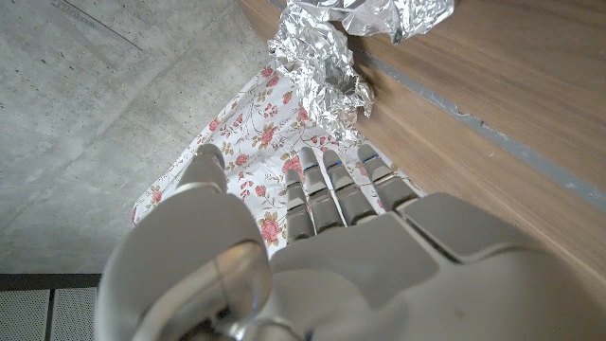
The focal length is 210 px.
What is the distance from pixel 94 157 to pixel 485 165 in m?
1.229

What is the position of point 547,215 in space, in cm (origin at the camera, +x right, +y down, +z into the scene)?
(26.1, 3.9, 22.2)

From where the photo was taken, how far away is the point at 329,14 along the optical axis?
0.221 m

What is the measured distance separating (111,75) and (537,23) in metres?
1.042

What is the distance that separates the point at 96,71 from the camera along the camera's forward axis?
0.718 metres

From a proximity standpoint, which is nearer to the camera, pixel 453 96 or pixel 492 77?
pixel 492 77

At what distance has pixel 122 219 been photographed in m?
1.093

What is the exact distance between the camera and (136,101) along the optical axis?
0.832 m

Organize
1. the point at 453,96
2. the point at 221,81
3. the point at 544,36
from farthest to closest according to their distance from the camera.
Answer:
the point at 221,81 > the point at 453,96 > the point at 544,36

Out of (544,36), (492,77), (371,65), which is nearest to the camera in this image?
(544,36)

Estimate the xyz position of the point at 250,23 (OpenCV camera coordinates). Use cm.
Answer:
(-19.6, -57.1, 86.3)

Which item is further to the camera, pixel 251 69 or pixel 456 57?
pixel 251 69

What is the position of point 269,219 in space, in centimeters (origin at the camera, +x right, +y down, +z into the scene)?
(-8.5, 11.7, 61.5)

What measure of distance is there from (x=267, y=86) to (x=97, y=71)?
574mm

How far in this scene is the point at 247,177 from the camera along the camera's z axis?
706 mm

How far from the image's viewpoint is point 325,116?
1.039 ft

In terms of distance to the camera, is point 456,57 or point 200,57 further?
point 200,57

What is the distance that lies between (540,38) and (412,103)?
0.158 meters

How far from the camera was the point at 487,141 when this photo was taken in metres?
0.226

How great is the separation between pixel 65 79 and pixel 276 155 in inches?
28.46

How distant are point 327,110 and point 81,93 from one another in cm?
91.3

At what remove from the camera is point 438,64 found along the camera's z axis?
0.703 feet

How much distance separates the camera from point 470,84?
19.9 centimetres
